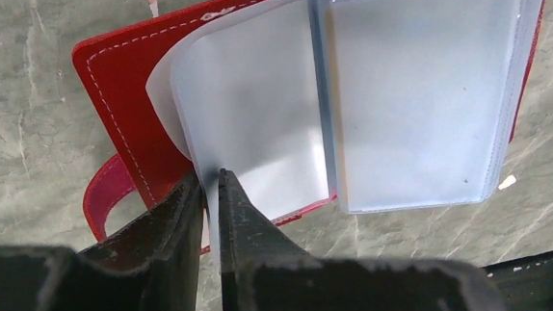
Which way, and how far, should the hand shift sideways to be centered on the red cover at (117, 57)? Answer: Laterally, the red cover at (117, 57) lies away from the gripper tips by 2.8 centimetres left.
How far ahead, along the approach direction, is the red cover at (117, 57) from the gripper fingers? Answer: The remaining forward travel before the fingers are even with the red cover at (117, 57) is 1.7 centimetres.
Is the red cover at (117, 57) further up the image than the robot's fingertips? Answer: Yes.
